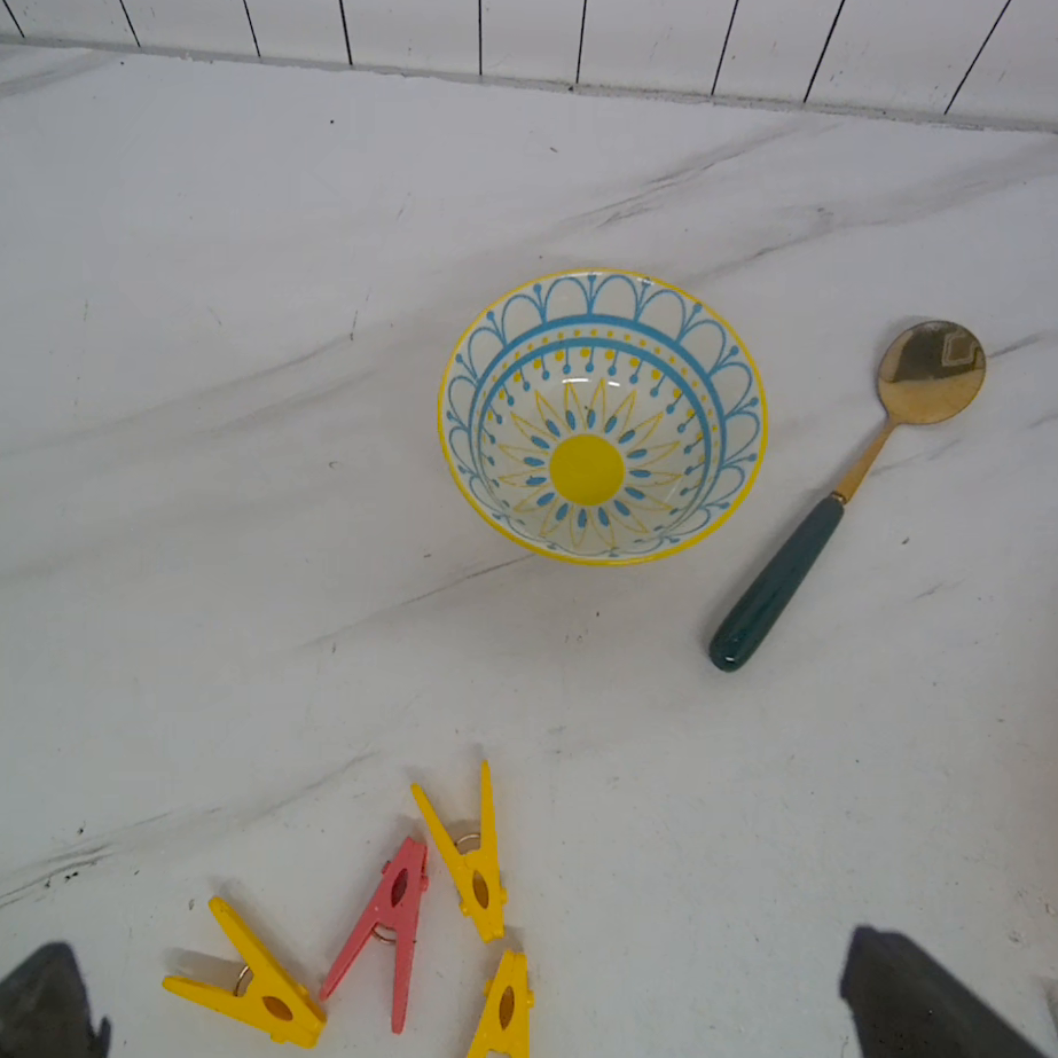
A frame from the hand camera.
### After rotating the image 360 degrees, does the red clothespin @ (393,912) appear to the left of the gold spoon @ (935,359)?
yes

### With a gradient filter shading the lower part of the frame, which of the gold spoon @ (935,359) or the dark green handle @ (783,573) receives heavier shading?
the dark green handle

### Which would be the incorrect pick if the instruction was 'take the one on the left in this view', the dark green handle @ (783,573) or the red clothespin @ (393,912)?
the dark green handle

